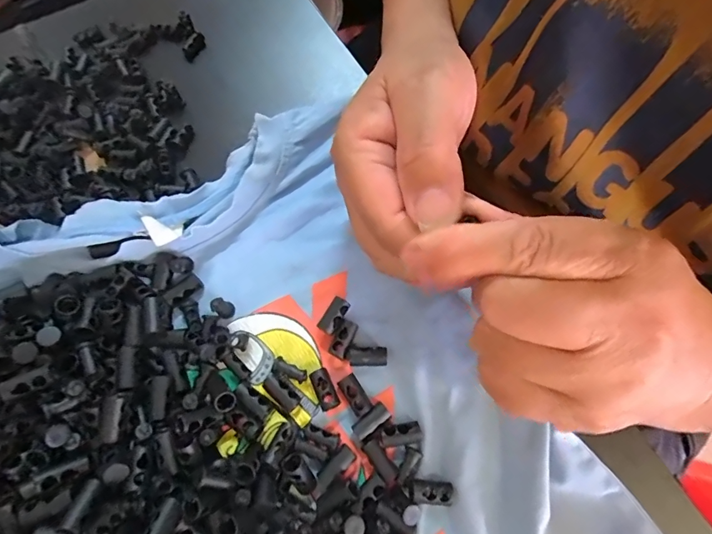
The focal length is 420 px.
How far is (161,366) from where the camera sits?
19.8cm

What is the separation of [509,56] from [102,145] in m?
0.223

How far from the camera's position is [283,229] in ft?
0.730

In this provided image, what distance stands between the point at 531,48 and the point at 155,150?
0.654ft

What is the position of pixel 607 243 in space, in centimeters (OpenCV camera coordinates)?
(7.6, -0.7, 12.5)

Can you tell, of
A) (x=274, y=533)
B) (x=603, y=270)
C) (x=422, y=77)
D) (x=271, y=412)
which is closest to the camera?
(x=603, y=270)

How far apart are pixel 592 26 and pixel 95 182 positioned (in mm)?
252

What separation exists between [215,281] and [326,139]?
0.101m

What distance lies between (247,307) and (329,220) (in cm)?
6.3

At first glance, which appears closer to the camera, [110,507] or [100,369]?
[110,507]

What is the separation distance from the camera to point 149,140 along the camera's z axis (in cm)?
23.2

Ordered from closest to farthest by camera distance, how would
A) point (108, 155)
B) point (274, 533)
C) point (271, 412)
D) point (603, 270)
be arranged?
point (603, 270), point (274, 533), point (271, 412), point (108, 155)

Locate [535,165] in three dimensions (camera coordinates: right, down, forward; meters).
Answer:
(0.086, -0.049, 0.197)

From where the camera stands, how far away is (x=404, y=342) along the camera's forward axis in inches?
8.06

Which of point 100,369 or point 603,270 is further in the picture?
point 100,369

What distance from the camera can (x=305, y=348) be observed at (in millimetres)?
204

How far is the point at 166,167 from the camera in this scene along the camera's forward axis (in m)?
0.232

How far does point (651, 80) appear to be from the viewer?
0.166m

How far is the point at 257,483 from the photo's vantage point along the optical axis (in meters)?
0.176

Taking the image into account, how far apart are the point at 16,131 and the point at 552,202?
294 mm

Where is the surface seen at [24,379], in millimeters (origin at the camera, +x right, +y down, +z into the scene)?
(-135, 45, 174)

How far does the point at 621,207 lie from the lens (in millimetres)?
187

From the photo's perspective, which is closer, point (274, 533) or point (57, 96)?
point (274, 533)
